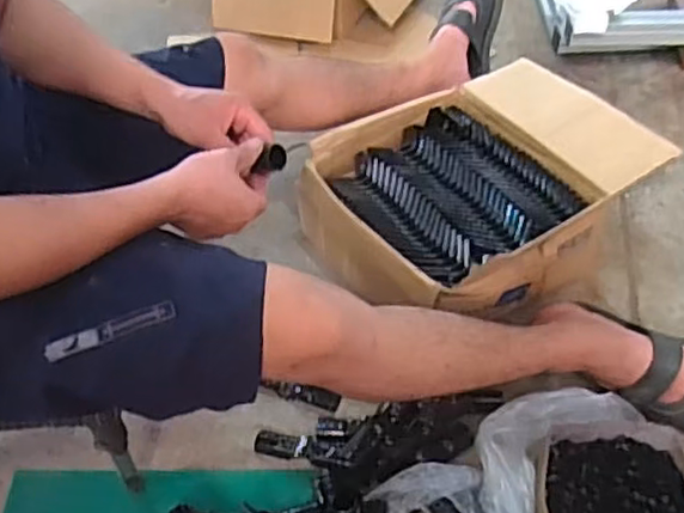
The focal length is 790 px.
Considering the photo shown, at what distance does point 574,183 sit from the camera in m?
1.071

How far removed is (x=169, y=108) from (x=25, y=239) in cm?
28.6

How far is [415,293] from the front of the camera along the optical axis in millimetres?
974

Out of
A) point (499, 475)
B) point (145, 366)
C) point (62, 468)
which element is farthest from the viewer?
point (62, 468)

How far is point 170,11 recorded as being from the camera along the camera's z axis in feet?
5.674

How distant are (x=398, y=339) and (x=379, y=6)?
0.961 meters

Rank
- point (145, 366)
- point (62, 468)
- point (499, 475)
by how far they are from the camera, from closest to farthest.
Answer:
1. point (145, 366)
2. point (499, 475)
3. point (62, 468)

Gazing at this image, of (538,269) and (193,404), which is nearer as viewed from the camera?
(193,404)

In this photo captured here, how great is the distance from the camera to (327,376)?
699 millimetres

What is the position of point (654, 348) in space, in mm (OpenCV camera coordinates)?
(351, 105, 917)

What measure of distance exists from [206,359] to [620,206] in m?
0.766

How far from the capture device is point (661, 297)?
110.6cm

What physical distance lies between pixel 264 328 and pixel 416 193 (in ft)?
1.606

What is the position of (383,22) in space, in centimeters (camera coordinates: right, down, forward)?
(7.6, -45.1, 154.2)

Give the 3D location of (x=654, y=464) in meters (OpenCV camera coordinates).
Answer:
(0.326, 0.219, 0.848)

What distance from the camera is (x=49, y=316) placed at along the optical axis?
681 millimetres

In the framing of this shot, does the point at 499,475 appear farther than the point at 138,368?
Yes

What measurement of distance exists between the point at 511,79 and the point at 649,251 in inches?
12.76

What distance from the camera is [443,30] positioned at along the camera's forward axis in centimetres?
133.3

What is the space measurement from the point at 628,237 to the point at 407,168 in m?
0.331

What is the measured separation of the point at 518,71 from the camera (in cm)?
122.5

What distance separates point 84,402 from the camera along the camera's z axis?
0.707m
